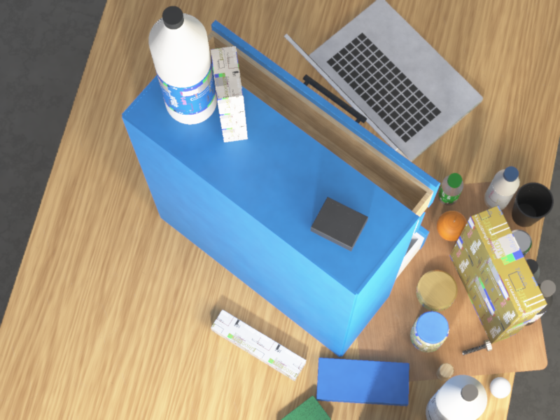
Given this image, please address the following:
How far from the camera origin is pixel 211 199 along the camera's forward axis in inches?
76.03

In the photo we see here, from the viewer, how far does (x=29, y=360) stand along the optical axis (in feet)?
7.724

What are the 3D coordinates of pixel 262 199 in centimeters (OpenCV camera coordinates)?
(-2.9, -1.7, 183.2)

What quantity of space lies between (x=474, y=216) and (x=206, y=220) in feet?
1.683

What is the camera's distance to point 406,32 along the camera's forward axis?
255.8 cm

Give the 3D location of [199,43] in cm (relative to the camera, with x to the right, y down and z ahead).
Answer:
(-12.0, -24.7, 164.5)

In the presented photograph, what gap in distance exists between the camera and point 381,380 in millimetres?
2305

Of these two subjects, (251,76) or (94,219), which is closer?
(251,76)

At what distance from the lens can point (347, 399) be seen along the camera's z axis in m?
2.294

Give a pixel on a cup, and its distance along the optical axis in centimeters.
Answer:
[531,204], 243.3 centimeters

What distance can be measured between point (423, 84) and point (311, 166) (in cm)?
75.6

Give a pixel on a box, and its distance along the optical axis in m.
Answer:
(258, 345), 2.322 m

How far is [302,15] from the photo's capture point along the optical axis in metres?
2.587

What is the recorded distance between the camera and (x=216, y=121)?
1.874 metres

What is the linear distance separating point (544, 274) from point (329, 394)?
1180 mm

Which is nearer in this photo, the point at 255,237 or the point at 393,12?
the point at 255,237

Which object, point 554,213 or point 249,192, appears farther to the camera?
point 554,213

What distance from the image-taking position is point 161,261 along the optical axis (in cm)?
241.5

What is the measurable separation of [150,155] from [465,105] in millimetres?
846
